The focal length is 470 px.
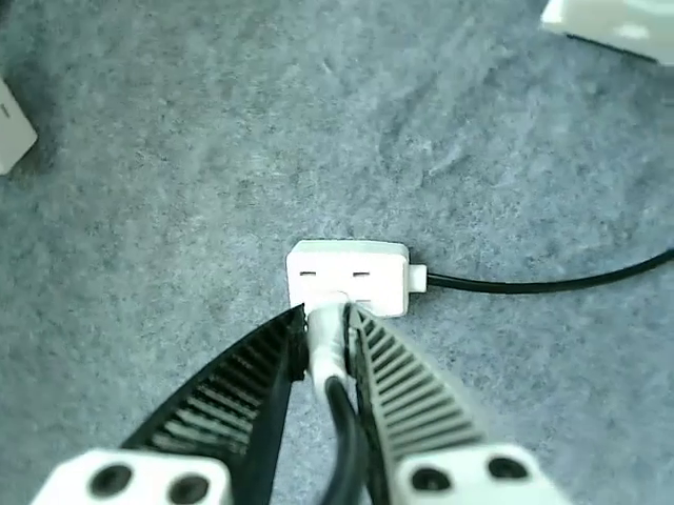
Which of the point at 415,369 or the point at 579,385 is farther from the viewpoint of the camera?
the point at 579,385

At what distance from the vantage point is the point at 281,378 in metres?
0.108

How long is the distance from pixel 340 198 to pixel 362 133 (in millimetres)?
29

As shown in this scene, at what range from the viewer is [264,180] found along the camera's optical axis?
20.9 centimetres

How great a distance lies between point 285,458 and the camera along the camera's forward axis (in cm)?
24.5

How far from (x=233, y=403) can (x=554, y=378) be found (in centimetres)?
16.2

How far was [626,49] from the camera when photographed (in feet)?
0.558

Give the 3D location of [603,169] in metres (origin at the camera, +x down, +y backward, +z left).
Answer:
(-0.032, -0.182, -0.102)

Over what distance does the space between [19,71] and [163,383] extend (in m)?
0.166

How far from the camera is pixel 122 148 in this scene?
219 millimetres

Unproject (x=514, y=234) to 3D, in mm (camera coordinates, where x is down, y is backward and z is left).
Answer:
(-8, -194, -72)

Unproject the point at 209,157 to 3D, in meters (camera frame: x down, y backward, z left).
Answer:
(-0.043, -0.211, 0.057)

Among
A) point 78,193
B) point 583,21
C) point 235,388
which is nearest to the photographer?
point 235,388

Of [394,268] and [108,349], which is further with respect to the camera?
[108,349]

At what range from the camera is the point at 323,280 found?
193mm

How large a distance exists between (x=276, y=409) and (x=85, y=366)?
0.652 ft

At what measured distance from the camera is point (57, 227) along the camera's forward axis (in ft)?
0.780

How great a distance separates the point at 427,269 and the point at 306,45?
4.13 inches

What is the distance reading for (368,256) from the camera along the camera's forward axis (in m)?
0.188

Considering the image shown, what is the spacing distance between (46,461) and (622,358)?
313 millimetres

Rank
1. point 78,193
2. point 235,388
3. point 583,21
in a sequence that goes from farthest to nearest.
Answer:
point 78,193 > point 583,21 > point 235,388

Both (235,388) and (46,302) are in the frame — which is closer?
(235,388)

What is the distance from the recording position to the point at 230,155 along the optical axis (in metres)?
0.209
